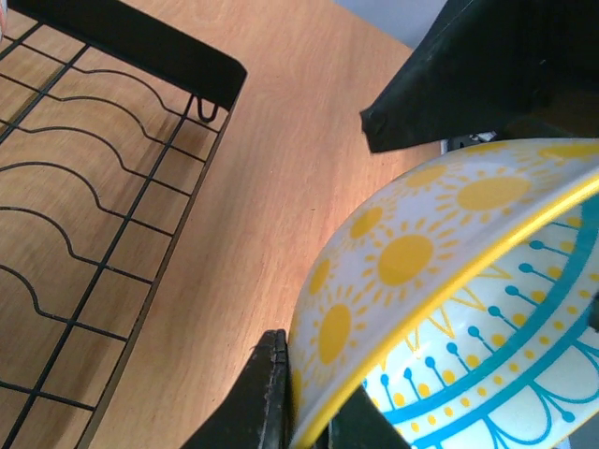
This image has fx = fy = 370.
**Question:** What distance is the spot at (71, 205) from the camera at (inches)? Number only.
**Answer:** 9.9

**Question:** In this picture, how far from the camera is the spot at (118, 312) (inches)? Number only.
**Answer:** 9.1

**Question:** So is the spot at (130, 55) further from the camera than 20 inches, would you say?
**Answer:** no

